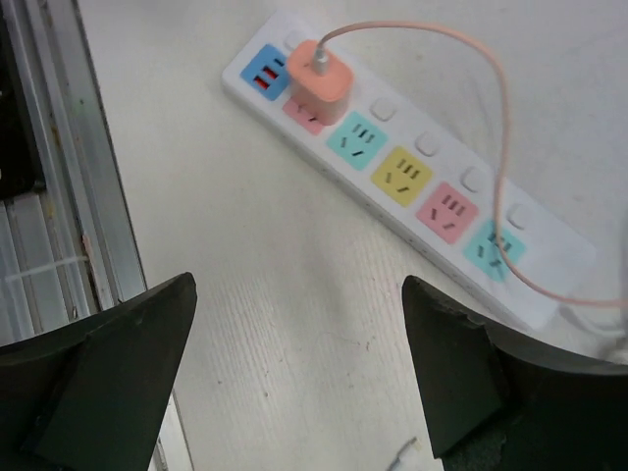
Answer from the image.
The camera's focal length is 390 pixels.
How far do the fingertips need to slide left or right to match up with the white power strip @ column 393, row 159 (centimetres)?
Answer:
About 6.3 centimetres right, I think.
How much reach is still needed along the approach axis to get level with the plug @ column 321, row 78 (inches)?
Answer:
About 5.9 inches, forward only.
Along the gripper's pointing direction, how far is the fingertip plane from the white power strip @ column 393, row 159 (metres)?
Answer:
The white power strip @ column 393, row 159 is 0.141 metres ahead.
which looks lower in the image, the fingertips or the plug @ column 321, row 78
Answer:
In the image, the fingertips appear lower than the plug @ column 321, row 78.
